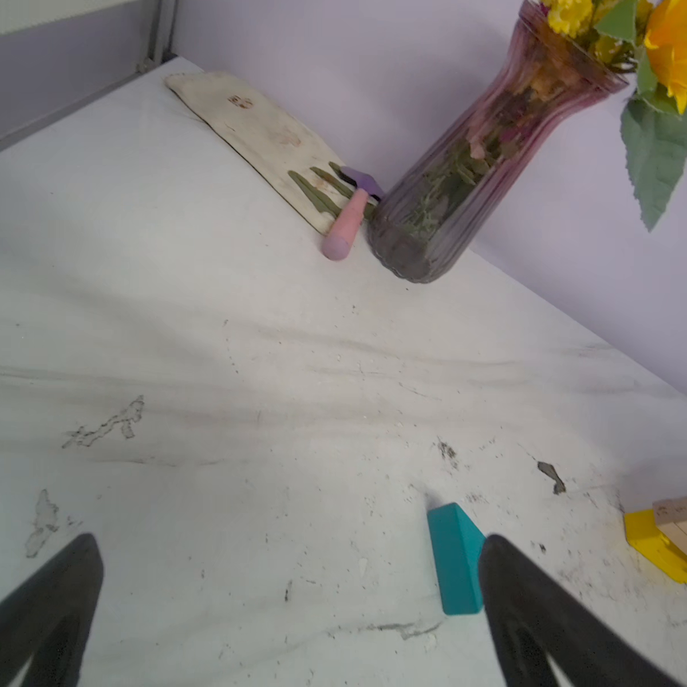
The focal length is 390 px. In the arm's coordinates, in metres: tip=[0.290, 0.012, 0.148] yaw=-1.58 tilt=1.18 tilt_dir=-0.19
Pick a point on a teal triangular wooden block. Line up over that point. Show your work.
Teal triangular wooden block: pixel (458, 540)
Where the gripper would land: (180, 619)
Gap right in the image ≈ 0.164 m
Gap up in the image ≈ 0.041 m
Image right, in the arm's axes = (cos(yaw), sin(yaw)) = (cos(-1.58), sin(-1.58)) = (-0.009, -1.000)
Image up, in the arm's axes = (-sin(yaw), cos(yaw)) = (1.000, -0.009)
Move = gap right × image right + gap up × image up = 0.164 × (-0.009, -1.000) + 0.041 × (1.000, -0.009) = (0.040, -0.164) m
Target = tip + move = (0.290, 0.012) + (0.040, -0.164) = (0.330, -0.152) m
Length of the move = √(0.040² + (-0.164)²) = 0.169 m
Lined up to begin with (within 0.02 m)? 0.169 ≥ 0.02, so no
